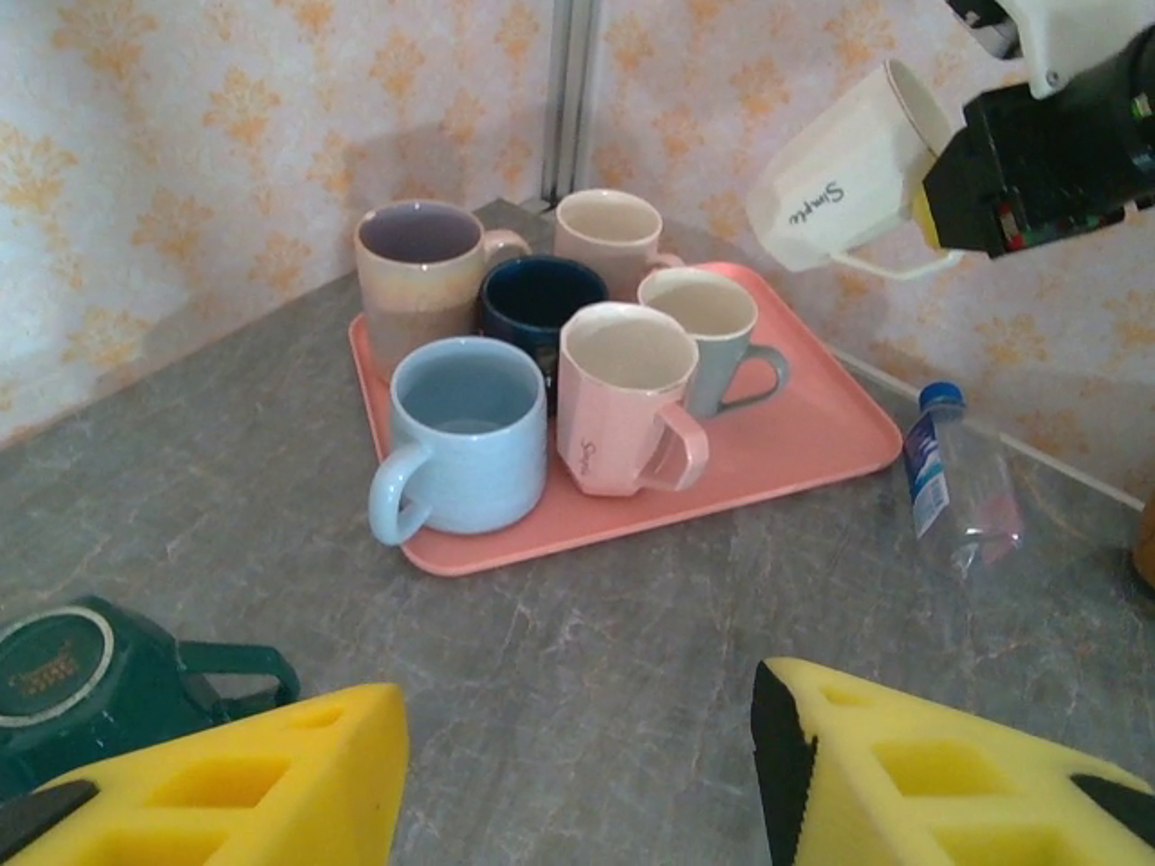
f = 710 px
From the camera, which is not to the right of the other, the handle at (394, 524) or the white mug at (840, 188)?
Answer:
the handle
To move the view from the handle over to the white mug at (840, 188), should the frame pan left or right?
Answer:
right
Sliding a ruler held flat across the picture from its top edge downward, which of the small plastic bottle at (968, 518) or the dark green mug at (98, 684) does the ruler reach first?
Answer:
the small plastic bottle
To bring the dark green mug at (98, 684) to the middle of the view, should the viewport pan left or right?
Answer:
left
